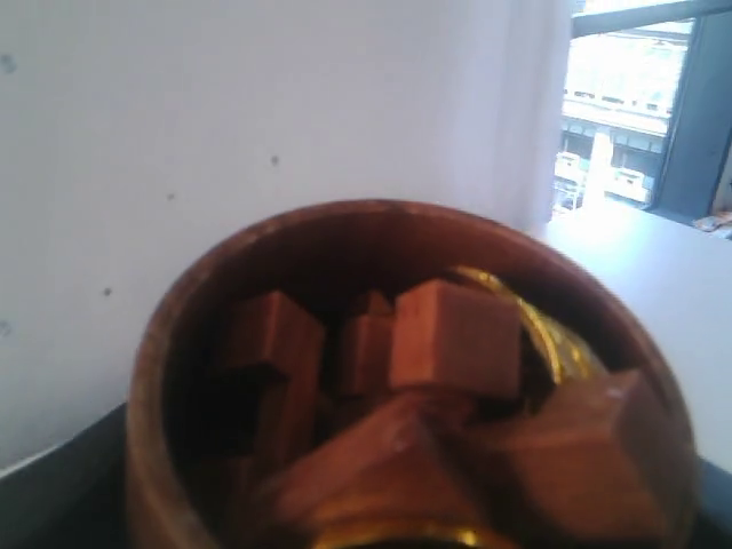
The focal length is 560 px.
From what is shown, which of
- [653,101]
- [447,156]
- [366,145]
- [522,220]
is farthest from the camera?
[653,101]

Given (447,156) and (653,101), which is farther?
(653,101)

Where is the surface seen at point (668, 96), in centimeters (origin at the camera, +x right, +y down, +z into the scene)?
(122.3, -61.5, 229.2)

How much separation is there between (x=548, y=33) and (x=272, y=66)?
378 millimetres

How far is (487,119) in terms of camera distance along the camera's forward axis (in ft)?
2.22

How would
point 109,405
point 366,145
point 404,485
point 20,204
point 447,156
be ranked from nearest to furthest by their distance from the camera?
point 404,485, point 20,204, point 109,405, point 366,145, point 447,156

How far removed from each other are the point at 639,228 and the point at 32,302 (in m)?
0.66

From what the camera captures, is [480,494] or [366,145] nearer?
[480,494]

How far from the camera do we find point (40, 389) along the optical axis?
17.98 inches

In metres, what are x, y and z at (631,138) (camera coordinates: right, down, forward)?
(1.164, -0.482, 2.478)

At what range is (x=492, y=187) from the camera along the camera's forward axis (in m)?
0.73

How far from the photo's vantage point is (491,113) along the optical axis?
0.68 metres

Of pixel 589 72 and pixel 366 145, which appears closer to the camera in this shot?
pixel 366 145

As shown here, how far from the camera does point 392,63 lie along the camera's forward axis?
56.5 cm

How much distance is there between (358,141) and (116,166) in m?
0.23

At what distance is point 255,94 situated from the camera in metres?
0.49

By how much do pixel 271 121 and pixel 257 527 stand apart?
18.55 inches

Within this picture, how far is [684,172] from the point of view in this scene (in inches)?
89.20

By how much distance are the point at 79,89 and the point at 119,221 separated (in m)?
0.10

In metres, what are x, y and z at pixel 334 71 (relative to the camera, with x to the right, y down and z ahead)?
(-0.028, -0.166, 0.527)

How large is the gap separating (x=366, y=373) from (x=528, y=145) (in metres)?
0.70

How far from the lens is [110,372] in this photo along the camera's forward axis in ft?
1.61

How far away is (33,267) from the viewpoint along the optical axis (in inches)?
16.68
